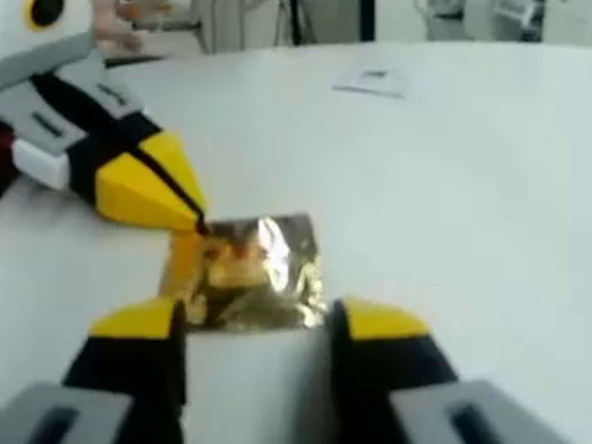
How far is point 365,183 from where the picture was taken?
0.652ft

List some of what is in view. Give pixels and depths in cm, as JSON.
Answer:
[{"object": "sachet", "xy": [256, 269], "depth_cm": 15.4}]

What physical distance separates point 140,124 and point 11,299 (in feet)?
0.36

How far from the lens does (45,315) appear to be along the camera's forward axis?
12.8cm

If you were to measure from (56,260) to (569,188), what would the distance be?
0.28 meters

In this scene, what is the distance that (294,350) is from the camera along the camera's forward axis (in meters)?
0.13

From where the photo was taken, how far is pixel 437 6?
2982 millimetres

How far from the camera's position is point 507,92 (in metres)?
0.30

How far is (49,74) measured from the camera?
0.548 feet

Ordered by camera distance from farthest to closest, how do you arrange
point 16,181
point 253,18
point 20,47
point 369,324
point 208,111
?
point 253,18
point 208,111
point 16,181
point 20,47
point 369,324

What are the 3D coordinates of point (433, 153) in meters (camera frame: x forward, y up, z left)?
(0.220, 0.039, -0.086)

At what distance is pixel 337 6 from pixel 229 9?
22.23 inches

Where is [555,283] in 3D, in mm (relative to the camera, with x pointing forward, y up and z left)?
(137, -34, -114)

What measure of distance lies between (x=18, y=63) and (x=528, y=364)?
0.27m

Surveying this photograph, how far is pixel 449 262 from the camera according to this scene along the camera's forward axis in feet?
0.50

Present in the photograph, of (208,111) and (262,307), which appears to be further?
(208,111)

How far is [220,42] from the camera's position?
160.8 cm

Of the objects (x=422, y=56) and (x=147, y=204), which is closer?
(x=147, y=204)
